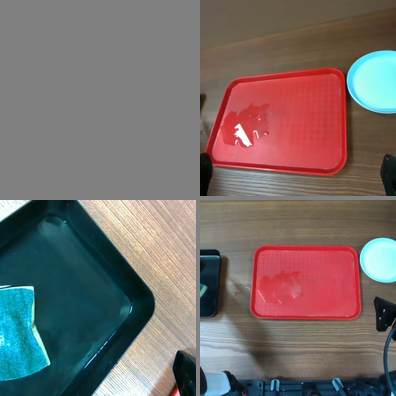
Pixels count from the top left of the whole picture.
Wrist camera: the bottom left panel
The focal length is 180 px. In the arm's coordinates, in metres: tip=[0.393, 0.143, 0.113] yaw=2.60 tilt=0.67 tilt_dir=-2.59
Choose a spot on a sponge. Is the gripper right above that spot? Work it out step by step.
Sponge: at (15, 330)
Where the gripper would land: (48, 339)
Offset right in the picture ≈ -0.037 m
Offset up in the picture ≈ 0.011 m
Picture right, in the arm's axes = (cos(yaw), sin(yaw)) = (cos(2.60), sin(2.60)) = (-0.857, 0.516)
Picture up, in the arm's axes = (-sin(yaw), cos(yaw)) = (-0.516, -0.857)
Move = offset right × picture right + offset up × picture up = -0.037 × (-0.857, 0.516) + 0.011 × (-0.516, -0.857) = (0.026, -0.029) m
Goal = tip + move = (0.393, 0.143) + (0.026, -0.029) = (0.419, 0.114) m
Length of the move = √(0.026² + (-0.029)²) = 0.039 m
Lined up (within 0.02 m)? 0.039 ≥ 0.02, so no
